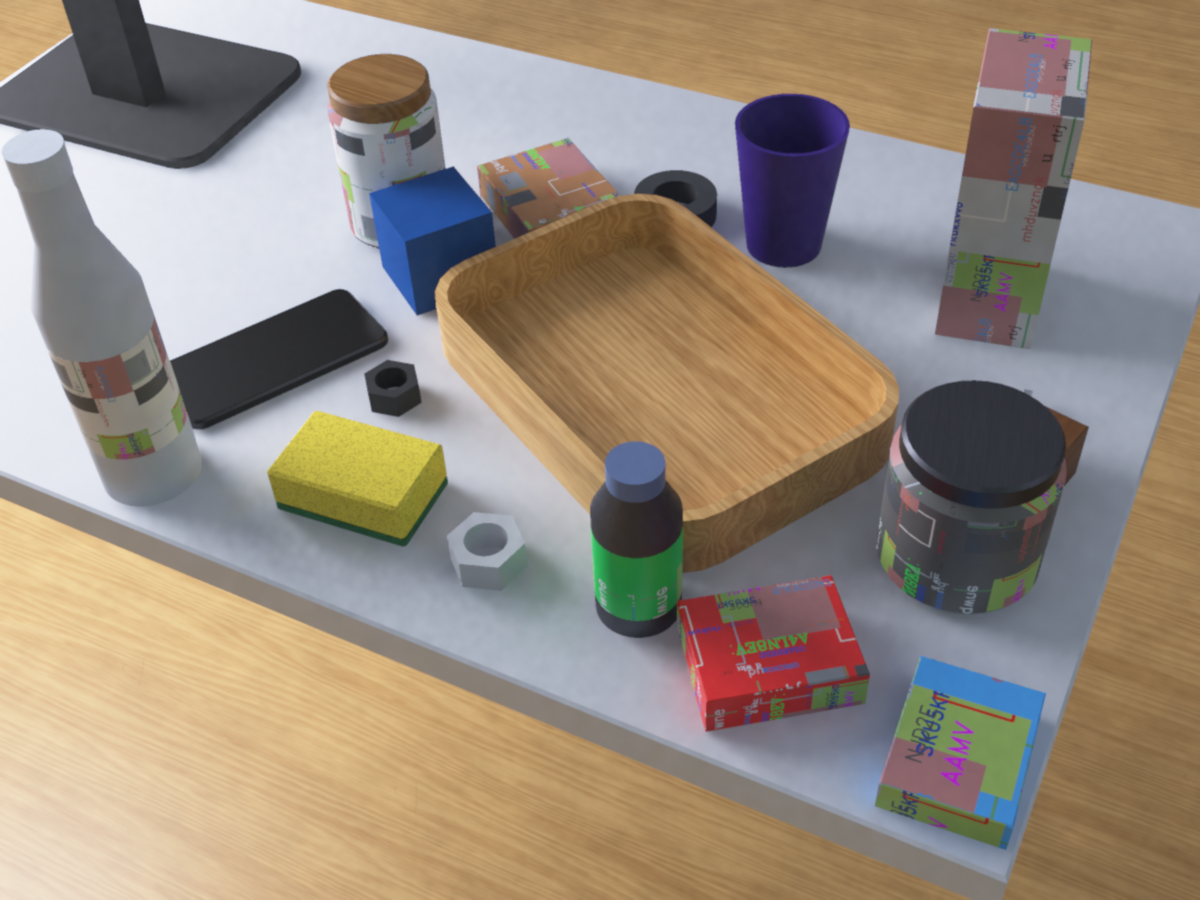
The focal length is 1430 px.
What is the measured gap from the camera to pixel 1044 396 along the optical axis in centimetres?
88.9

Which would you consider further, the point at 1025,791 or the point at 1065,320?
the point at 1065,320

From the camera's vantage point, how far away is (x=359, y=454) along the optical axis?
82.8 centimetres

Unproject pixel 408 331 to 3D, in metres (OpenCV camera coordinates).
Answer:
(-0.128, -0.079, 0.955)

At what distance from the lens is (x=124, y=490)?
841 mm

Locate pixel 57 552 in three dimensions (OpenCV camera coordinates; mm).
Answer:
(-663, 125, 1746)

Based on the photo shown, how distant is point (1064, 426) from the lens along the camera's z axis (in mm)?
814

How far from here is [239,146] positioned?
1121 mm

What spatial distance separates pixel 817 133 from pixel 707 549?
13.28 inches

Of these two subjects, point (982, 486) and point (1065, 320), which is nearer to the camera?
point (982, 486)

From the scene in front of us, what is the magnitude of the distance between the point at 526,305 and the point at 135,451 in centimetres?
27.9

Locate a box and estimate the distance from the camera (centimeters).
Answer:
(771, 653), 72.5 centimeters

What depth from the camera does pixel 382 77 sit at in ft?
3.134

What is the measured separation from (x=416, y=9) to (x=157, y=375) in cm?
203.3

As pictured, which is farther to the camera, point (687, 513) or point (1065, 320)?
point (1065, 320)

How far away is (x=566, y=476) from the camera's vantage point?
838 mm

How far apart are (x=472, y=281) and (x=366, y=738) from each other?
29.61 inches

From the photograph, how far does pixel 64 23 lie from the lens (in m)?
2.685
